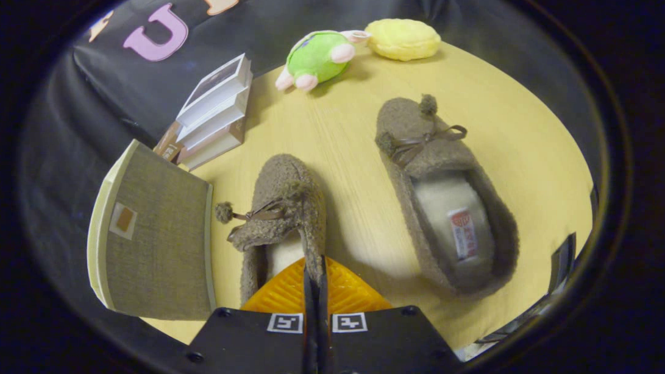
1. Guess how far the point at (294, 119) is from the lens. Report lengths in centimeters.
32.9 cm from the camera.
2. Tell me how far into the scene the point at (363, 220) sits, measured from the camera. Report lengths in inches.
That's 8.3 in.
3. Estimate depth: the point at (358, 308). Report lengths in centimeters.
The point at (358, 308) sits about 8.3 cm away.
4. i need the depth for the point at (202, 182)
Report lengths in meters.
Somewhere near 0.294 m.
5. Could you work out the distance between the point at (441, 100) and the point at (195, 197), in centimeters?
Estimated: 42.6 cm.
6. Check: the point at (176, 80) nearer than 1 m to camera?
Yep.
